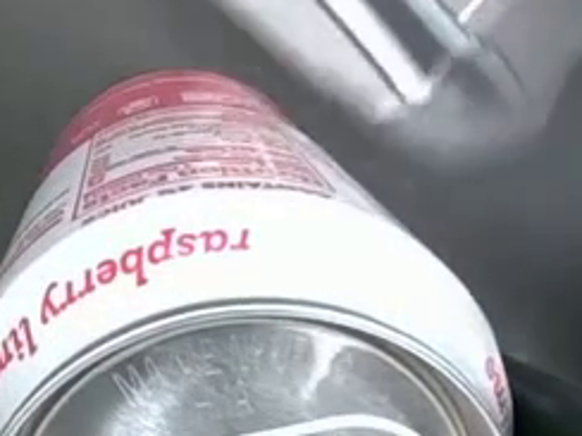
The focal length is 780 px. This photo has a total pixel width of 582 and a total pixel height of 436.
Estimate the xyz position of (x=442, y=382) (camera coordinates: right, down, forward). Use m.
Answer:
(0.016, 0.018, 0.086)

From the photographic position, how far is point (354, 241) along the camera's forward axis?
8.6 cm

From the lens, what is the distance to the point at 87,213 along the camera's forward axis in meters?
0.087

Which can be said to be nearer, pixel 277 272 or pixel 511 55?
pixel 277 272

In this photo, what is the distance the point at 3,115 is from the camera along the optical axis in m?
0.320

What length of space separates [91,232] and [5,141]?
0.262m

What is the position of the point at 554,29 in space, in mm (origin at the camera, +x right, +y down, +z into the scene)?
(106, -78, 344)

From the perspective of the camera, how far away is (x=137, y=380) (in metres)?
0.080

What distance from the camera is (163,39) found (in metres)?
0.324

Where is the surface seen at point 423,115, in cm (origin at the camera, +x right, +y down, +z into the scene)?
(5.3, -4.3, 34.0)

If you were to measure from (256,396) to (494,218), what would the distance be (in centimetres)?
28.0

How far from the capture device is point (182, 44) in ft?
1.065

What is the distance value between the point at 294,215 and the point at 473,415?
2.9 cm

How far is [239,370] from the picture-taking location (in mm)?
82

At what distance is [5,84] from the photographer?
0.319m

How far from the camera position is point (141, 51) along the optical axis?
323mm

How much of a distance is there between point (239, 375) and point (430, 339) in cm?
2.0
